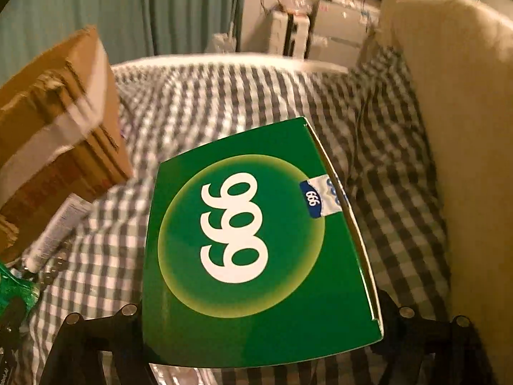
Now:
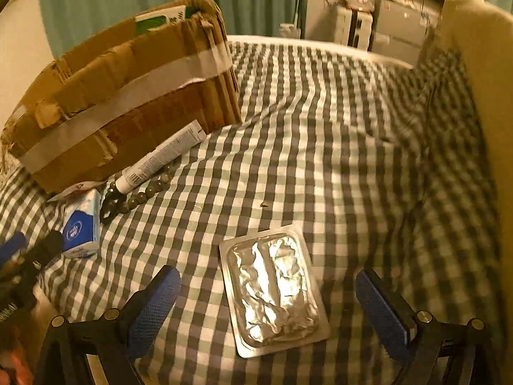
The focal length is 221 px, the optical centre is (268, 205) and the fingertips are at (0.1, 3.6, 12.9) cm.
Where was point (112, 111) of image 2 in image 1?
[0, 197]
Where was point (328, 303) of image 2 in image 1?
out of view
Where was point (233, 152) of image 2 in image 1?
[121, 220]
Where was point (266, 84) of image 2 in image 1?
[163, 120]
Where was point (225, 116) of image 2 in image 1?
[110, 177]
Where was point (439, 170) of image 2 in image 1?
[372, 216]
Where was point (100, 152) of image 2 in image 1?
[5, 236]
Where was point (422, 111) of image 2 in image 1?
[352, 128]
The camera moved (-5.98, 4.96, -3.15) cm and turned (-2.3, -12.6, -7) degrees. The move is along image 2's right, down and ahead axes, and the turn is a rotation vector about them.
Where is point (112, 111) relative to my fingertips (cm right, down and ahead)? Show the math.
Match in image 1: (0, 197)
Lens distortion: too large to triangulate
Depth by eye: about 15.2 cm
Right of the camera: about -14.4 cm
Down from the camera: about -8.7 cm
Offset = (right, down, depth) - fingertips = (-14.4, -8.7, 15.2) - (0.1, 3.6, 12.9) = (-14.5, -12.3, 2.3) cm
Between the fingers? no
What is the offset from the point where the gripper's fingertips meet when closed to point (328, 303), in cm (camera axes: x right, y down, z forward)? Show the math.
Match in image 1: out of view, so can't triangulate
Depth by eye: about 15.2 cm
Right of the camera: about 4.5 cm
Down from the camera: about 7.4 cm
Offset = (right, down, depth) - fingertips = (4.5, 7.4, 15.2) - (0.1, 3.6, 12.9) = (4.4, 3.8, 2.3) cm
Between the fingers? no
